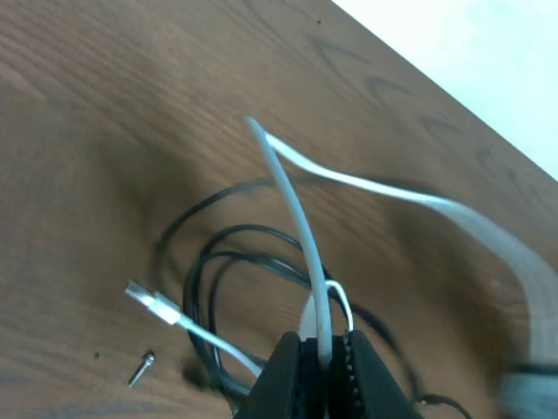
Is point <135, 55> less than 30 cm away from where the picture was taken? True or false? False
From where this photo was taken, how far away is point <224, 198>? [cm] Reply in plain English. The camera sees point <224, 198> at a depth of 36.3 cm.
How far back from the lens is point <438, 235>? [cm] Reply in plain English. In camera coordinates, point <438, 235> has a depth of 50.2 cm.
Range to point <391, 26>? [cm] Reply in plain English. Relative to the camera, point <391, 26> sits at a depth of 56.6 cm.
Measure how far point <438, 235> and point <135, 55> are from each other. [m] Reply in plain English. Taking depth into account, point <438, 235> and point <135, 55> are 0.397 m apart.
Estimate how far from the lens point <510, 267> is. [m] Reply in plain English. The camera sees point <510, 267> at a depth of 0.568 m.
